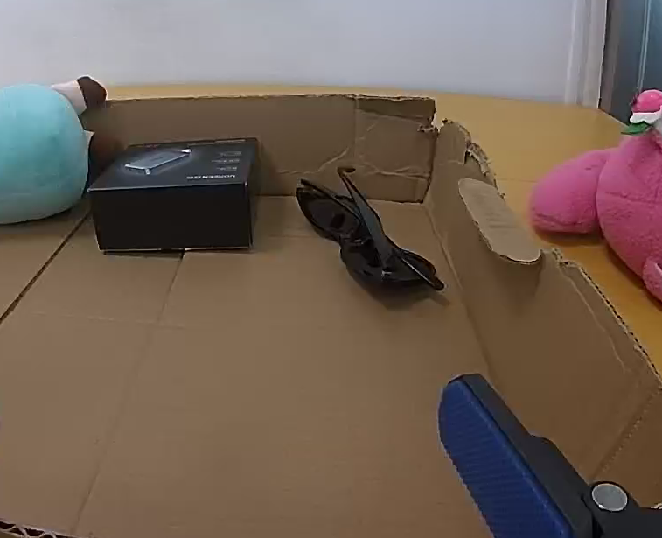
The distance between the lens and the spot at [388, 209] is 0.399 m.
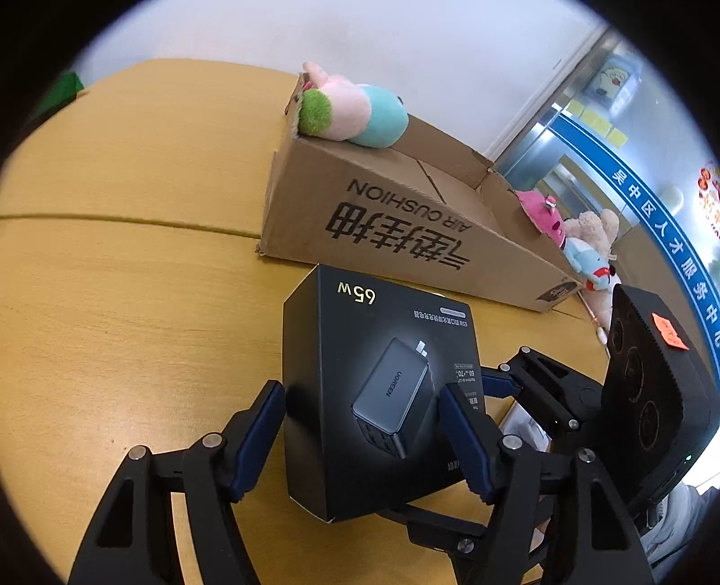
The distance between the lens and the spot at [380, 205] is 0.157 m.
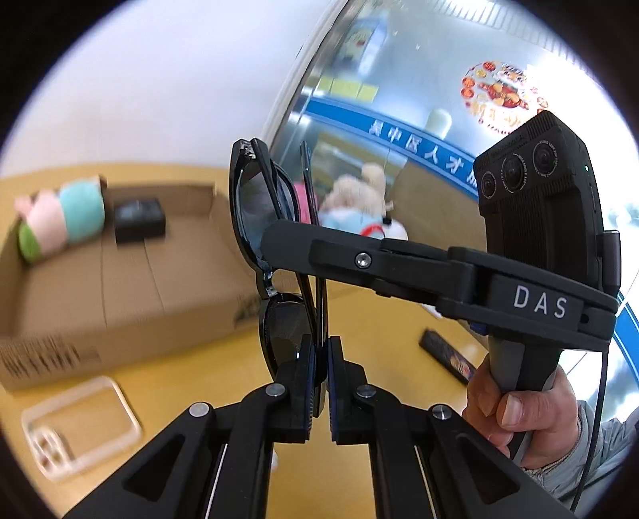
The distance between the lens and the spot at [453, 359] is 0.450 m.
